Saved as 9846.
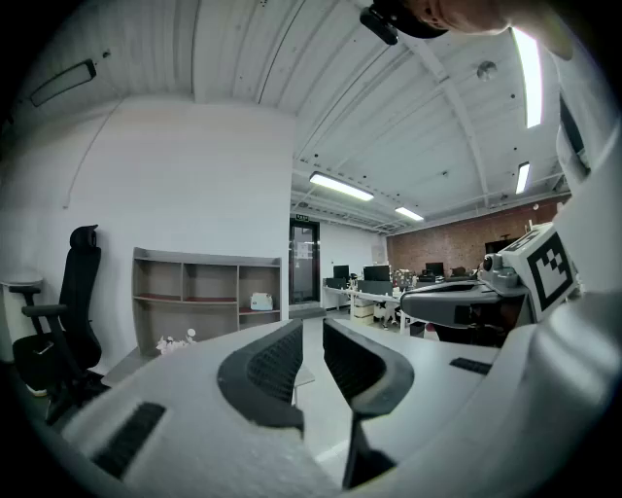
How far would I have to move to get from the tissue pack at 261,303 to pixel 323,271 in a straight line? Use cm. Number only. 320
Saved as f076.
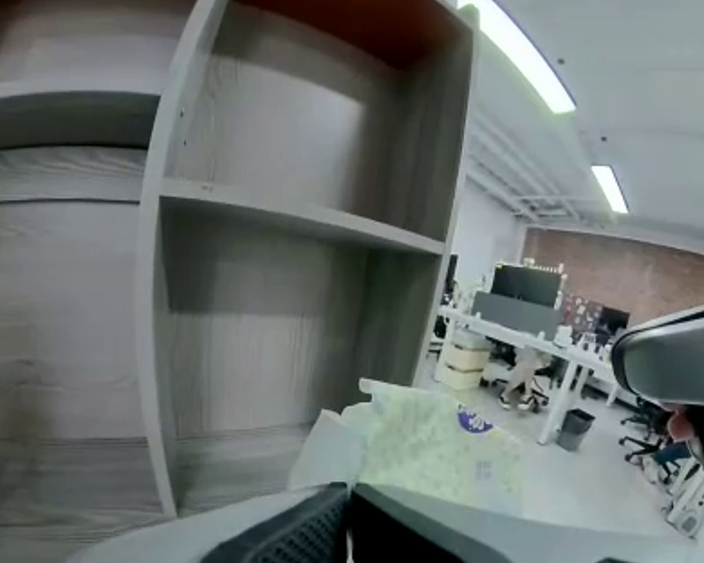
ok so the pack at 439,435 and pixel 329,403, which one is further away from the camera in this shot pixel 329,403
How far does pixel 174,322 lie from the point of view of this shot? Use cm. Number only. 26
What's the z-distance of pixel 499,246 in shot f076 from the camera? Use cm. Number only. 439
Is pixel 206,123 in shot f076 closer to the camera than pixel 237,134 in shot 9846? Yes
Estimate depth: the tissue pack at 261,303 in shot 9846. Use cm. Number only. 82
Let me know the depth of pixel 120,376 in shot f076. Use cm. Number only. 24
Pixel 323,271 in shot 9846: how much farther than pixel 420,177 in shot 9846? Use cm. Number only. 177
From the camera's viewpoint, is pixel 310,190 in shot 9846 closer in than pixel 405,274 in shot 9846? No
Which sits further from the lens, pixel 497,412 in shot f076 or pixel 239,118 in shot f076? pixel 497,412 in shot f076
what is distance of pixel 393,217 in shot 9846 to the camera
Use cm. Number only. 407
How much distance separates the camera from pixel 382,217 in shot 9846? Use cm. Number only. 403
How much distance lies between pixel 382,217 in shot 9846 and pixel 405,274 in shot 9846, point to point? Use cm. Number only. 232
